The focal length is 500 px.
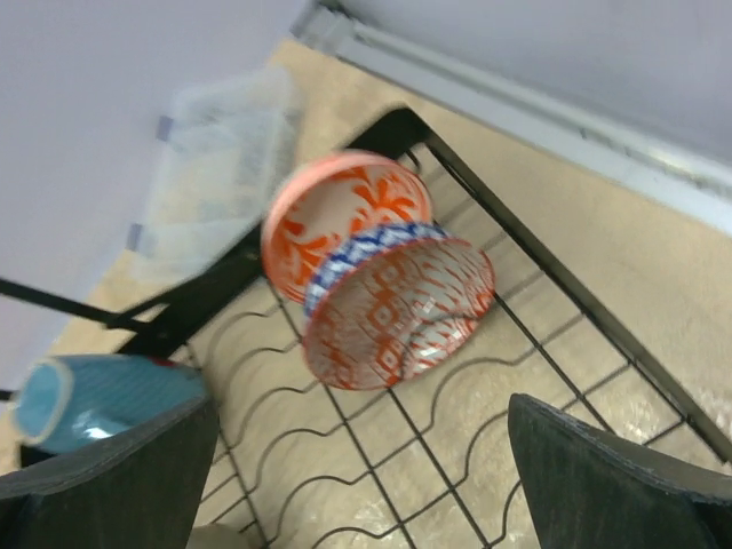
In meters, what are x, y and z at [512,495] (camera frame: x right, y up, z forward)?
(0.080, -0.121, 0.268)

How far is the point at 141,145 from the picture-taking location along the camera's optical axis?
494 millimetres

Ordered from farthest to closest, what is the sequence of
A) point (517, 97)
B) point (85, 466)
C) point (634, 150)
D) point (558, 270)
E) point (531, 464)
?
1. point (517, 97)
2. point (634, 150)
3. point (558, 270)
4. point (531, 464)
5. point (85, 466)

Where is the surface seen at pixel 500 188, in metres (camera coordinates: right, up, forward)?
(0.095, 0.061, 0.353)

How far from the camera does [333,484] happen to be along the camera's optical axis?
0.313 m

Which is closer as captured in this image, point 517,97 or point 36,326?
point 517,97

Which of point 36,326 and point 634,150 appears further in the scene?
point 36,326

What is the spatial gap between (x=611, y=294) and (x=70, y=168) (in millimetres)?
470

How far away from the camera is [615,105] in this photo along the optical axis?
0.360 metres

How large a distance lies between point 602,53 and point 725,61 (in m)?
0.078

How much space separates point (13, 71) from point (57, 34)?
4.6 cm

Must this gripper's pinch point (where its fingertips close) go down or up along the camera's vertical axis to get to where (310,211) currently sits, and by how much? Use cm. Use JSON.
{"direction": "up", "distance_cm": 8.1}

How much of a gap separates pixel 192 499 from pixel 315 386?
220mm

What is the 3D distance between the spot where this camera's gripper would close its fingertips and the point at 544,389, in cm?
16.8

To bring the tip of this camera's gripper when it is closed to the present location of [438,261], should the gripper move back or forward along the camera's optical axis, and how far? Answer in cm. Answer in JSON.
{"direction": "forward", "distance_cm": 16.3}

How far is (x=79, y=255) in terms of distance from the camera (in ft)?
1.675

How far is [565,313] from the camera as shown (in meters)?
0.283

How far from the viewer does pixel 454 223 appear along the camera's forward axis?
0.335m

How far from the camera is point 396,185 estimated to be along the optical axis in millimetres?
333

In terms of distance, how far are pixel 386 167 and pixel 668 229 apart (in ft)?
0.574

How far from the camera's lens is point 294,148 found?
45.1cm

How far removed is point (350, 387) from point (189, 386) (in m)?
0.137

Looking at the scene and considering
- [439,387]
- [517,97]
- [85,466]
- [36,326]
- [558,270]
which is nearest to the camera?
[85,466]

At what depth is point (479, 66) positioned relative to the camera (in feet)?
1.417

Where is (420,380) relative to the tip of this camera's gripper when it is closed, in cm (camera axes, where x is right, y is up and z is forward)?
(3.6, -2.9, 16.7)

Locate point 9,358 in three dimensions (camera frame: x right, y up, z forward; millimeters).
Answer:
(-378, -89, 520)

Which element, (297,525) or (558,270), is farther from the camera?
(297,525)
